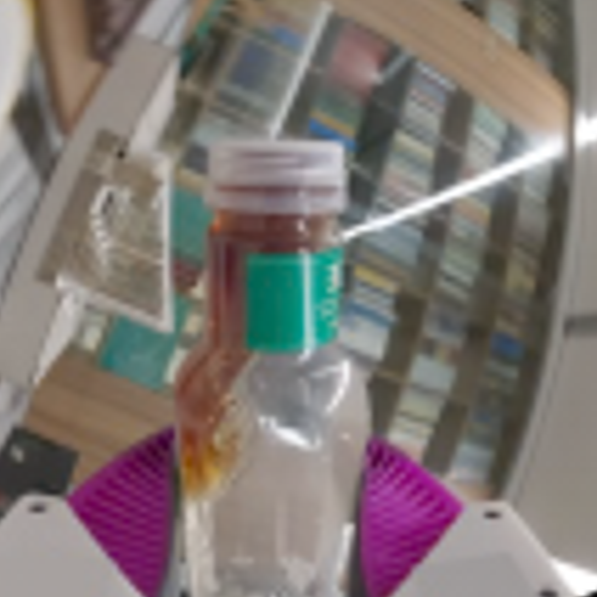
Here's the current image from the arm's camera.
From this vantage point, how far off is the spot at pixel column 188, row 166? about 221.1 centimeters
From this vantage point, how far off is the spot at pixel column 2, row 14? about 13.7 centimeters
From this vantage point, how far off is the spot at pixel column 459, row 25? about 284.0 centimeters
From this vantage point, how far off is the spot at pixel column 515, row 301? about 282.3 centimeters
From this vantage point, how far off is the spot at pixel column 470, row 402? about 266.2 centimeters
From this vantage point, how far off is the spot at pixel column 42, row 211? about 60.6 centimeters
